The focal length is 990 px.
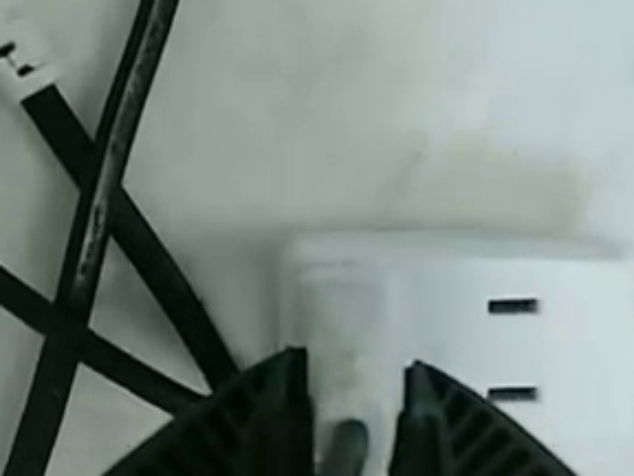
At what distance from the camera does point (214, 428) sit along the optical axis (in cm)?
11.6

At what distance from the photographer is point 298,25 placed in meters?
0.139

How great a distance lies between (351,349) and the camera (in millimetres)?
136

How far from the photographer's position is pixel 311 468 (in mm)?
127

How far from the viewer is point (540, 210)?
0.141 m

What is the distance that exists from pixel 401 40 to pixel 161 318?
51 mm

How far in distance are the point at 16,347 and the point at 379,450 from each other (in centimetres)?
5.2

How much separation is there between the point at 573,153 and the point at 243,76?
4.8 centimetres

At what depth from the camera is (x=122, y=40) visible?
13.8 cm

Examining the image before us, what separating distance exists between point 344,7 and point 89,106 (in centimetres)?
3.7

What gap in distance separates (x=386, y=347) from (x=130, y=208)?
0.040 m

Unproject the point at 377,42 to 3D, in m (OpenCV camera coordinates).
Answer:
(0.008, -0.027, 0.139)

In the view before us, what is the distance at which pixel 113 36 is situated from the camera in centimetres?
13.8

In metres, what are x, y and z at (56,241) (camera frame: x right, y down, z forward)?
(-0.035, 0.001, 0.139)

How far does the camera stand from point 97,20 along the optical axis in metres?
0.137

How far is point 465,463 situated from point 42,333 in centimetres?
6.1

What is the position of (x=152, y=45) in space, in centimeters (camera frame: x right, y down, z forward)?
(-2.2, -2.6, 13.7)

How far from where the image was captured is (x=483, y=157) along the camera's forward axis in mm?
140
